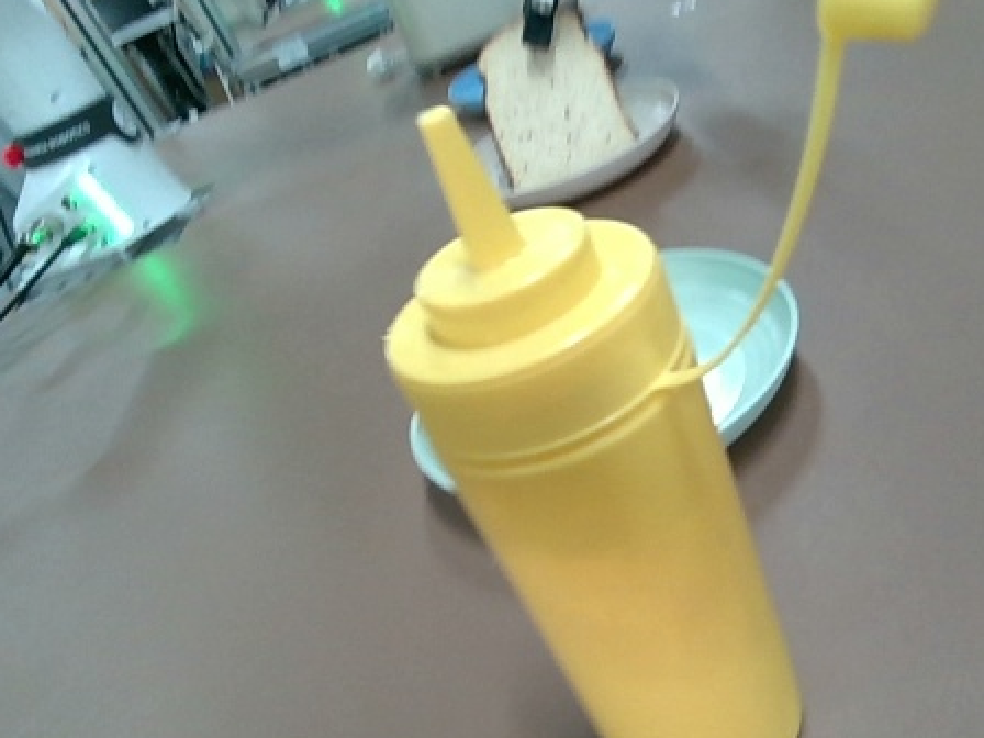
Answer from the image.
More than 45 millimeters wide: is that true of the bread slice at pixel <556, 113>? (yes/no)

yes

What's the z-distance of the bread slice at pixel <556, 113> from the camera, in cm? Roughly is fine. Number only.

70

